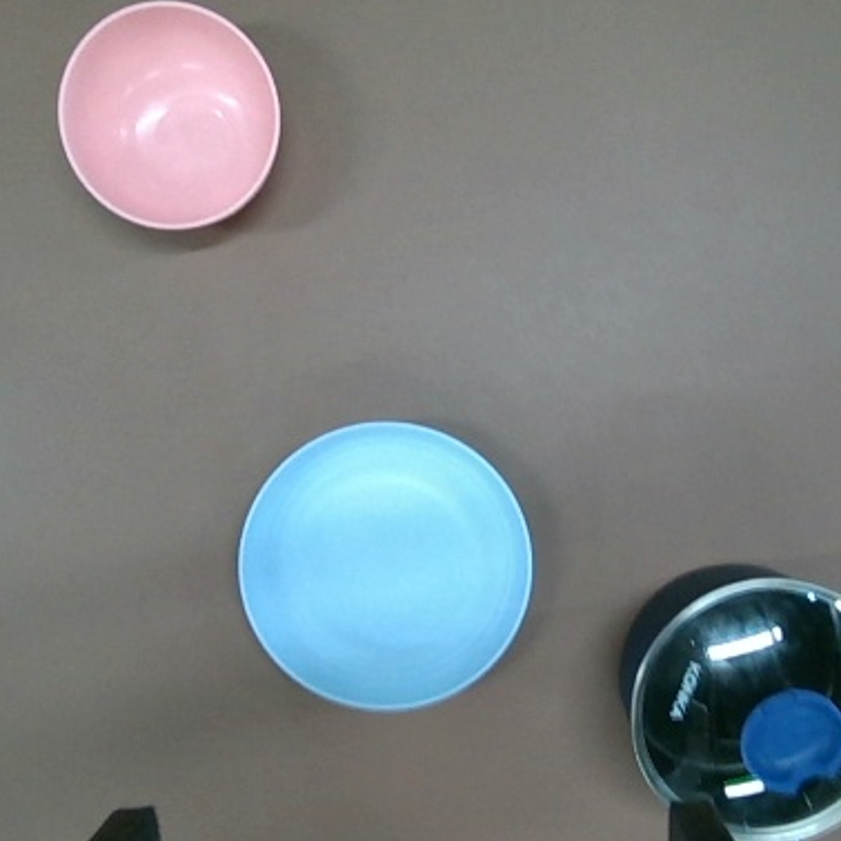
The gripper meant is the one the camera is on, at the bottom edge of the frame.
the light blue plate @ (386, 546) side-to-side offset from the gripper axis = 5 centimetres left
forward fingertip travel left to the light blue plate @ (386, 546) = 45 centimetres
